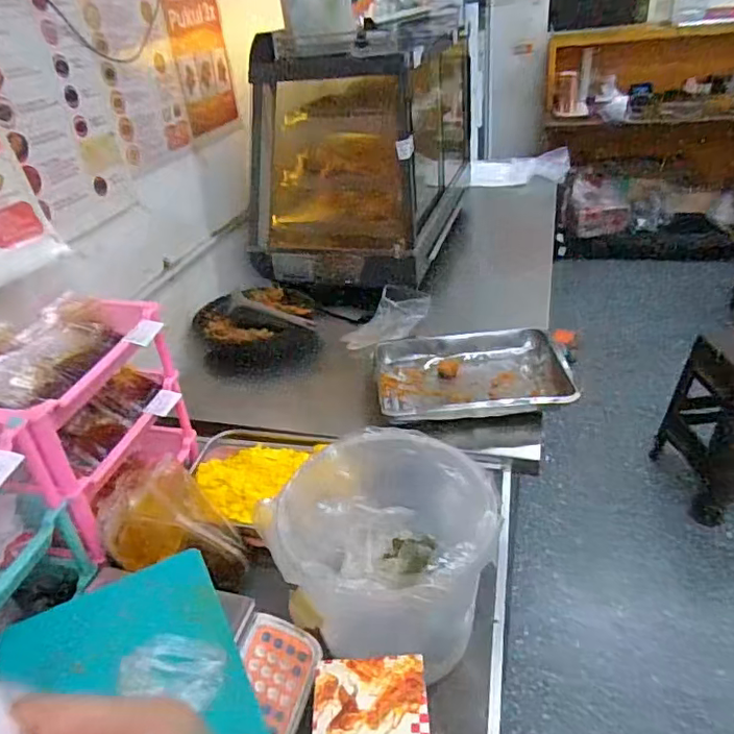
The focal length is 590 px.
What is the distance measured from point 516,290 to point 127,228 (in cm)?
162.9

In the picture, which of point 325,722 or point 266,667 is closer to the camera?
point 325,722

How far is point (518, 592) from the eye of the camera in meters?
2.15

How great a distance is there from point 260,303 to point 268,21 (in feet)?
2.46

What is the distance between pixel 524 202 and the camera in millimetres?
2264

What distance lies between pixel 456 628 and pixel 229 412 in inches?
36.38

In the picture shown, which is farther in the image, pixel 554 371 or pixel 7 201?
pixel 554 371

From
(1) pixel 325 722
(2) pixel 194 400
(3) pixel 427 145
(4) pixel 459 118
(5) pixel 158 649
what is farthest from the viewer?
(4) pixel 459 118

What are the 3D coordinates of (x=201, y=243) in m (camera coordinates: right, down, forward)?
(-0.435, -0.325, 1.541)

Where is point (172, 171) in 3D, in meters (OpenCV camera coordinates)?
(-0.450, -0.453, 1.357)

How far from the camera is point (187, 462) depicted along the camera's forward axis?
104.6cm

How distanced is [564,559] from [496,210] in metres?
1.33

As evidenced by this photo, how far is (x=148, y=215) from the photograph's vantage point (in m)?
1.28

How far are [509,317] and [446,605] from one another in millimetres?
1862

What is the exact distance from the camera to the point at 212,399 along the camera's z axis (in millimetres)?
1487

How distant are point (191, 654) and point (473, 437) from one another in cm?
65.7

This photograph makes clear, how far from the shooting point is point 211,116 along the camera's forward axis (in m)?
1.50

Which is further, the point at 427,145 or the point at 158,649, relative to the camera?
the point at 427,145

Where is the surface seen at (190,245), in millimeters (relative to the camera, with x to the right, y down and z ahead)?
(-434, -298, 1437)

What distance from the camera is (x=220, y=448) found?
1061 mm

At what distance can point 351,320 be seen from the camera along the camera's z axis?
1.48 m

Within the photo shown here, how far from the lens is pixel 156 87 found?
1.29 metres

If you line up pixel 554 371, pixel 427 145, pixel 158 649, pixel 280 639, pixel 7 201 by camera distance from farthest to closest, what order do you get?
pixel 427 145
pixel 554 371
pixel 7 201
pixel 280 639
pixel 158 649
